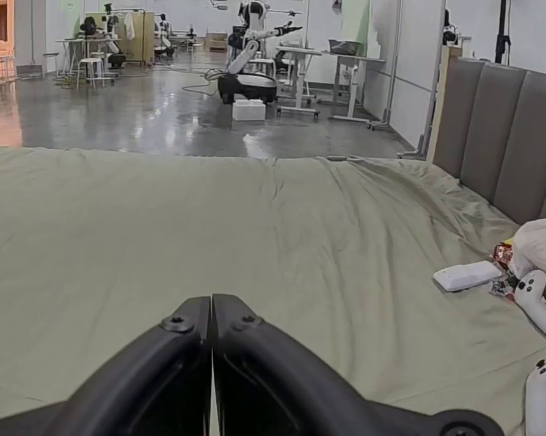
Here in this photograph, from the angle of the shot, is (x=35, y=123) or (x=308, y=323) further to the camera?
(x=35, y=123)

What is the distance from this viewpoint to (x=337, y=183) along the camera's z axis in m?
0.881

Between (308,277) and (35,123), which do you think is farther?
(35,123)

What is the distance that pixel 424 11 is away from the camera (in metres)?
2.338

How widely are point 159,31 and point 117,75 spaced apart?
1.651 metres

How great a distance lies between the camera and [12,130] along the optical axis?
105.46 inches

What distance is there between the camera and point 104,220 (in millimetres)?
615

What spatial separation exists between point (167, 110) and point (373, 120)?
7.517 ft

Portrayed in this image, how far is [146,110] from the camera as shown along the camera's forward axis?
3.550m

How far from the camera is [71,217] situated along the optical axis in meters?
0.607

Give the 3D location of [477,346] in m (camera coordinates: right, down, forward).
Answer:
(0.290, 0.191, 0.428)

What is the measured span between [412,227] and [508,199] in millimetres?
290

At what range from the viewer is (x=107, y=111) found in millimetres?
3441

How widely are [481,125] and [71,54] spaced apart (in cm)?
677.0

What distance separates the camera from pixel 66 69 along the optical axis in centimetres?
534.7

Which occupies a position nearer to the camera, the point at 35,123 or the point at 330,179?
the point at 330,179

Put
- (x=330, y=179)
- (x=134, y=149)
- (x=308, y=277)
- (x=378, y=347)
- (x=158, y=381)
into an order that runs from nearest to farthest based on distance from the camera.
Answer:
(x=158, y=381) < (x=378, y=347) < (x=308, y=277) < (x=330, y=179) < (x=134, y=149)

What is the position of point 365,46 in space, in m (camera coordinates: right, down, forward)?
(1.031, -1.754, 3.281)

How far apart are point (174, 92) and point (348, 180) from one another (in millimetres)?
4161

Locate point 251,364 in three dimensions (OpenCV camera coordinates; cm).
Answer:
(-0.4, 3.5, 7.8)

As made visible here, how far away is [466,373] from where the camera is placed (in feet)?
1.274

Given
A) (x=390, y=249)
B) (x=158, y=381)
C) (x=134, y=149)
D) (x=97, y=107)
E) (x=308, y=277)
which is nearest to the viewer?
(x=158, y=381)

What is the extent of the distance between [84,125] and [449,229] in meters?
3.270
